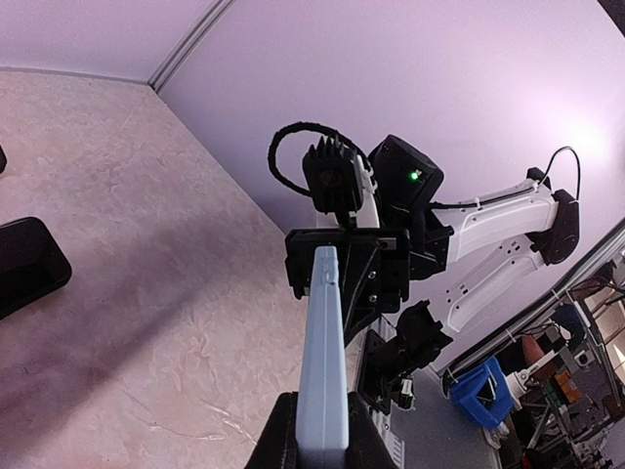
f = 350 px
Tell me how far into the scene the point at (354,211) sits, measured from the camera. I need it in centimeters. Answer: 24.5 cm
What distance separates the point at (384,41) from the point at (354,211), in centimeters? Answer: 54.7 cm
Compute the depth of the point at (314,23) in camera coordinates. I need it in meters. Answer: 0.641 m
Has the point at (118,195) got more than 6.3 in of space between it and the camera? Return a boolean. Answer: true
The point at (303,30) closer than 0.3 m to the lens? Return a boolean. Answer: false
